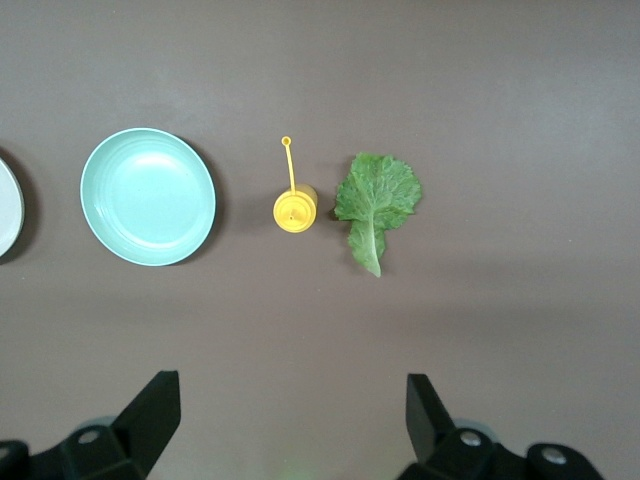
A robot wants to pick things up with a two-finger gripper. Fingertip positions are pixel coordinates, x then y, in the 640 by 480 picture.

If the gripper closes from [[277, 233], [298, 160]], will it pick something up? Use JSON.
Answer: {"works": false, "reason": "slips"}

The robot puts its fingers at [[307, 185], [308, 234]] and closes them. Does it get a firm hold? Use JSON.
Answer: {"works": true}

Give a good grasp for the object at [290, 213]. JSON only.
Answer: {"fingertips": [[265, 202], [326, 216]]}

